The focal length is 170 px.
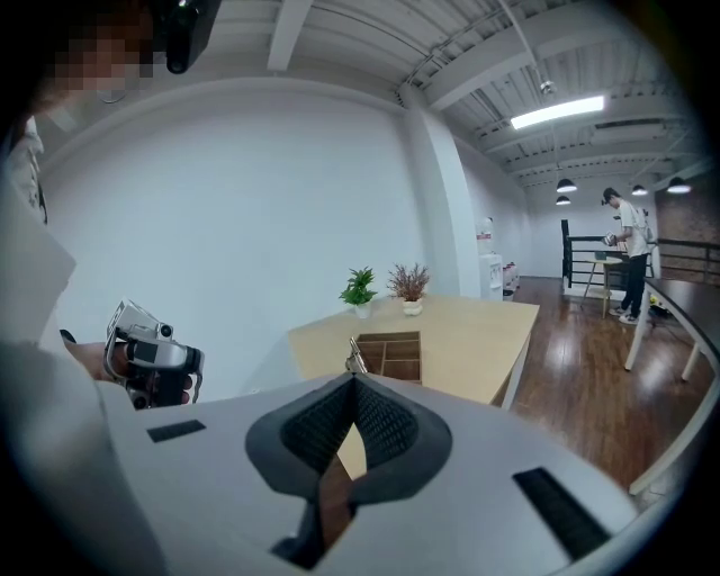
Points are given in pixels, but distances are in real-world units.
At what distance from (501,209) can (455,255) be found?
2494 millimetres

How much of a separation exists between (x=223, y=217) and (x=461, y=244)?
189.5 cm

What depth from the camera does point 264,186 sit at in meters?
0.88

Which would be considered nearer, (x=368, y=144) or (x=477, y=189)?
(x=368, y=144)

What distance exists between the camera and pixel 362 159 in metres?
1.17

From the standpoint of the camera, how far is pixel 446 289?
158.6cm

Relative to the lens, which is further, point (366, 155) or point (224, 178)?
point (366, 155)

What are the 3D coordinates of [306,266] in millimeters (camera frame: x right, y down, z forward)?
(-328, -149, 1053)

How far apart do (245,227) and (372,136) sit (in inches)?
51.30

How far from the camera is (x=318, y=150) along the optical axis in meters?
1.00

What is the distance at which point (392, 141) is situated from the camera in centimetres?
128.9

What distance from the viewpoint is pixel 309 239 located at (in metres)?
1.05

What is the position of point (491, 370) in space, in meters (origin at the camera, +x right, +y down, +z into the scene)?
(0.368, 0.226, 0.372)

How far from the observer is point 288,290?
3.322 feet

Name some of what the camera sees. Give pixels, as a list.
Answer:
- distant table (609,261)

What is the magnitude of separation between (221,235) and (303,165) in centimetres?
69.4

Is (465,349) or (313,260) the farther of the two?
(313,260)

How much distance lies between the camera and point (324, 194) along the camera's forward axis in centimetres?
106.2
